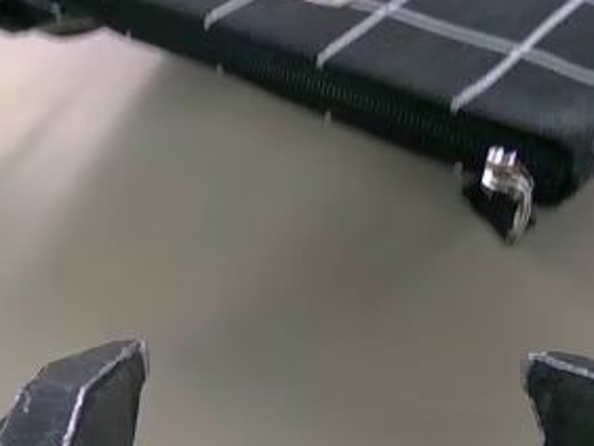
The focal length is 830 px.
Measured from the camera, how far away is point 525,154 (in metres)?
0.176

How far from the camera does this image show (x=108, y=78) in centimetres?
32.6

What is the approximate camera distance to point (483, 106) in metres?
0.185

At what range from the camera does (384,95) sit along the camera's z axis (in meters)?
0.197

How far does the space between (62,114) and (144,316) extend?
11.5cm

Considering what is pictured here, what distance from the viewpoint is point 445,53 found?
0.678ft

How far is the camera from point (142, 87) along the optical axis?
315mm

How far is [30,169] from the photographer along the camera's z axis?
311 millimetres

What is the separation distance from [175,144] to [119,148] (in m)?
0.024

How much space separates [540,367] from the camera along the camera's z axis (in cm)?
9.8

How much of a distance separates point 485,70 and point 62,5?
0.149 m

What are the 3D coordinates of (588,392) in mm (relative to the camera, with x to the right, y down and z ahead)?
(30, 18, 86)

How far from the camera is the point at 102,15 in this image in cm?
26.2

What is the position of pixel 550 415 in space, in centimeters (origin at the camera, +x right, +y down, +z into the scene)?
(2.9, 2.2, 9.5)

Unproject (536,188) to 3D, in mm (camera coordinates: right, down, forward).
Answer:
(50, -7, 177)
